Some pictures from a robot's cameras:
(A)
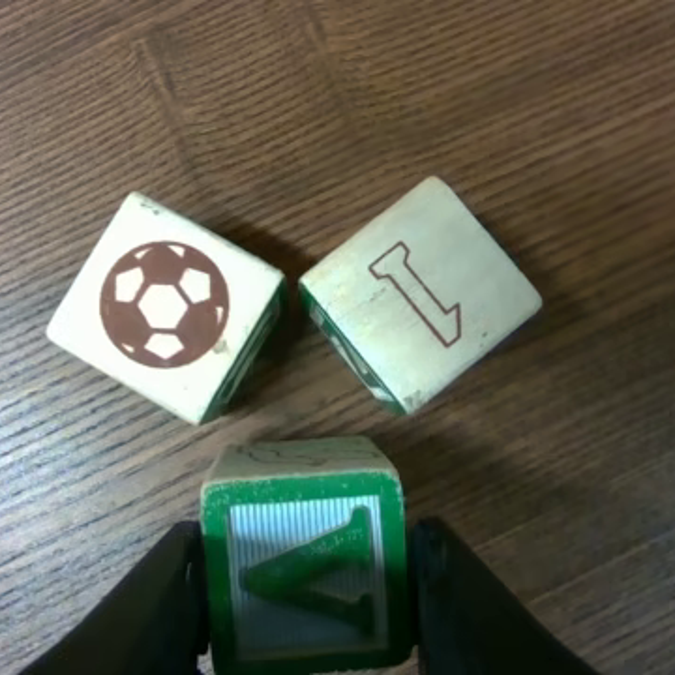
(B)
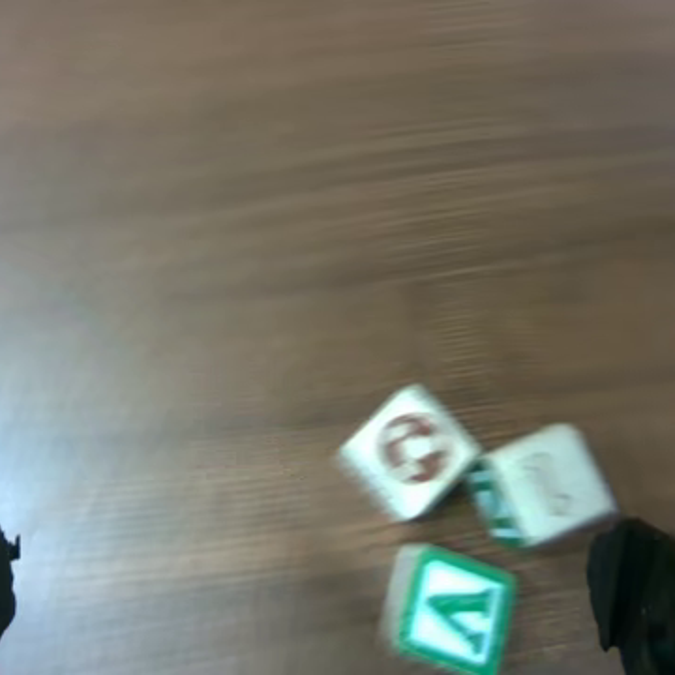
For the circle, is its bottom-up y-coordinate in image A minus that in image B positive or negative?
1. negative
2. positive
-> 2. positive
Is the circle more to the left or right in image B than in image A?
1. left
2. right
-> 2. right
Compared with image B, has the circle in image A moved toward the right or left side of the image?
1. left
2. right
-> 1. left
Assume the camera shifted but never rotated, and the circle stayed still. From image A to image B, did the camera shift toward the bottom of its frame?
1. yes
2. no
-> 2. no
